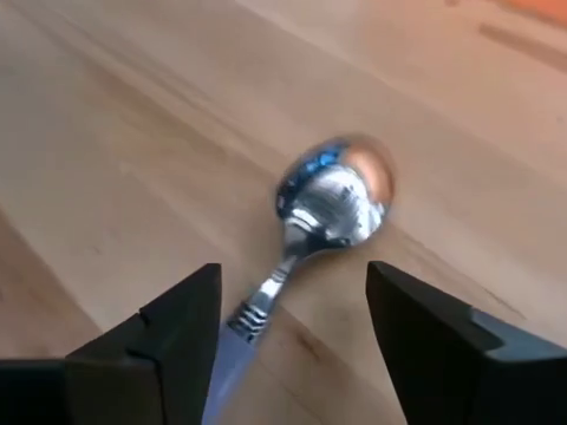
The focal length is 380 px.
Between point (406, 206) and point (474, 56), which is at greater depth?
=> point (474, 56)
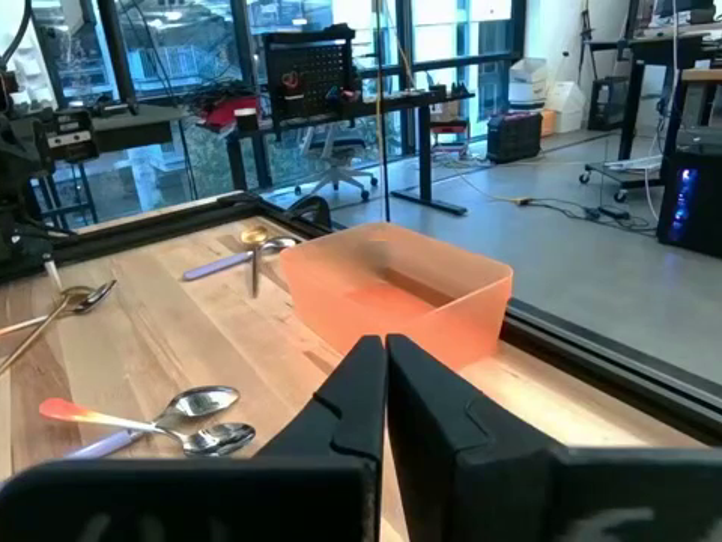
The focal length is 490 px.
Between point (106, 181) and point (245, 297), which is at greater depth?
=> point (106, 181)
